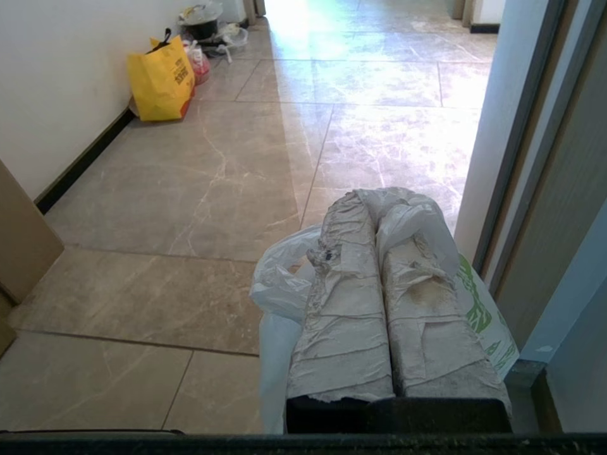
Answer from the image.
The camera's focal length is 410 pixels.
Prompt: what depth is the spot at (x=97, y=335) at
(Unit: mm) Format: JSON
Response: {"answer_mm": 945}

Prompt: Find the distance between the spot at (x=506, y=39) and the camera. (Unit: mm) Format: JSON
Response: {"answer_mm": 536}

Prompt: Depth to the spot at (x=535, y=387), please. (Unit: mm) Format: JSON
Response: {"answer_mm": 752}

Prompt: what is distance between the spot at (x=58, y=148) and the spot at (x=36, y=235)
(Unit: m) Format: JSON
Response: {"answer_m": 0.386}

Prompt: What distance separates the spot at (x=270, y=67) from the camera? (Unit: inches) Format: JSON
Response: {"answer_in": 74.7}

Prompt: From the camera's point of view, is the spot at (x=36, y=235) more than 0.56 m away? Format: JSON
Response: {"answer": true}

